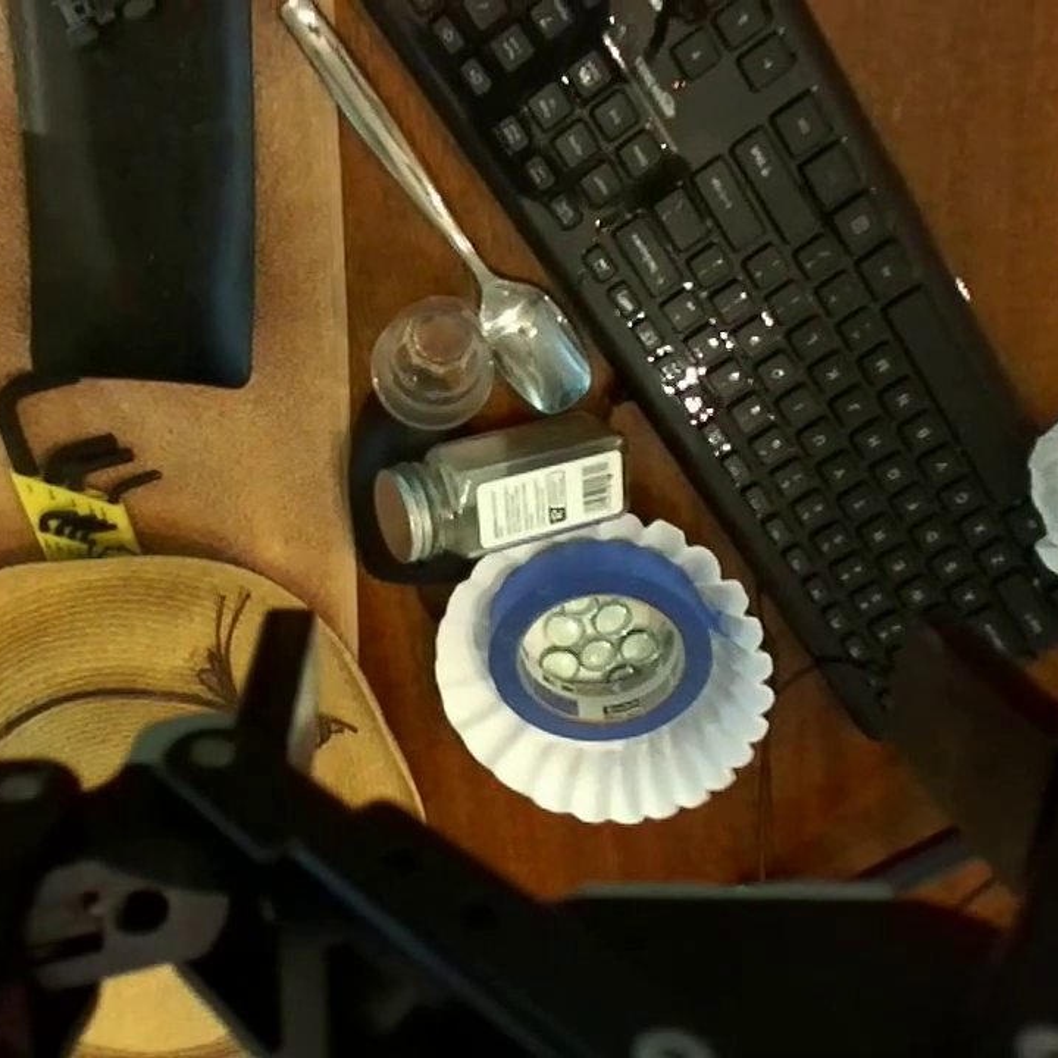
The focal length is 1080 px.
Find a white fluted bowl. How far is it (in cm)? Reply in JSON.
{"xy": [603, 786], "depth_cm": 55.3}
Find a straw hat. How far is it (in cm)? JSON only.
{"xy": [80, 603], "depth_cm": 53.0}
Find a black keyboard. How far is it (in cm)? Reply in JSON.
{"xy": [773, 296], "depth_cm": 45.8}
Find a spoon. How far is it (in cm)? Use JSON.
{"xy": [535, 346], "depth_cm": 47.7}
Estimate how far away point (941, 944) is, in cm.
9.0
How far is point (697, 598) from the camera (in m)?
0.51
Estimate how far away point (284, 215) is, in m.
0.48
